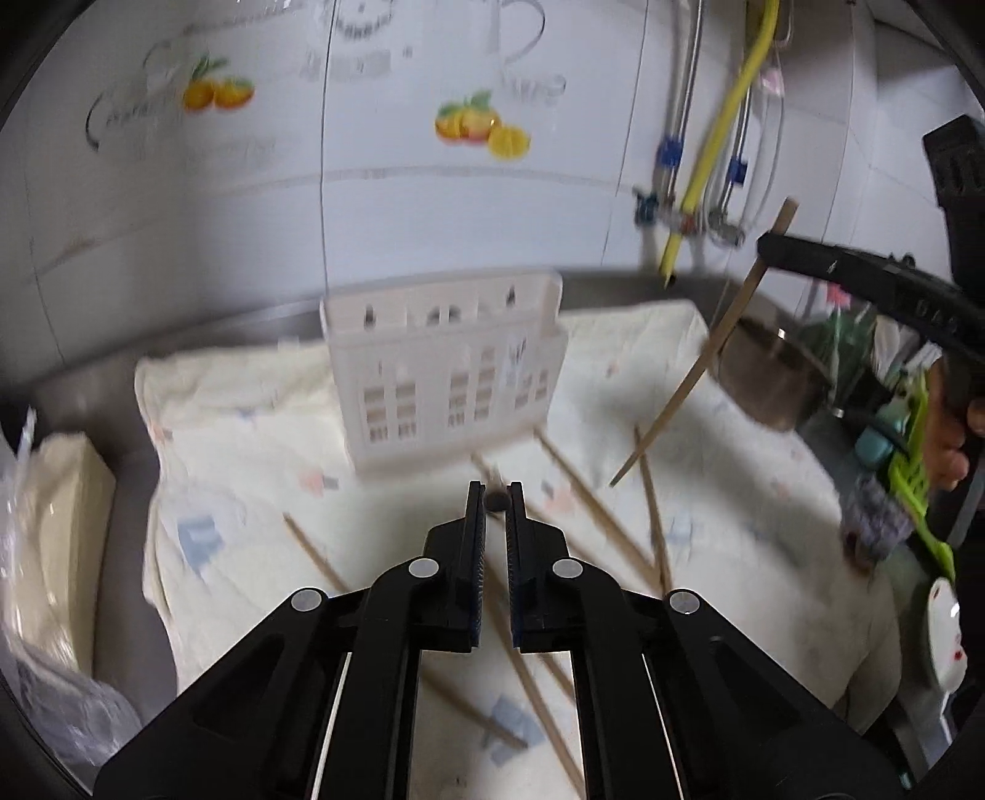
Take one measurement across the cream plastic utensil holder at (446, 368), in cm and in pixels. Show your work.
Physical span ≈ 14.3 cm
Edge pixels: (437, 280), (467, 451)
Apparent span = √((467 - 437)² + (451 - 280)²) = 174 px
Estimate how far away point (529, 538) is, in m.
0.093
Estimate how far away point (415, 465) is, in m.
0.310
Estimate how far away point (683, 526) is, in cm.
29.6
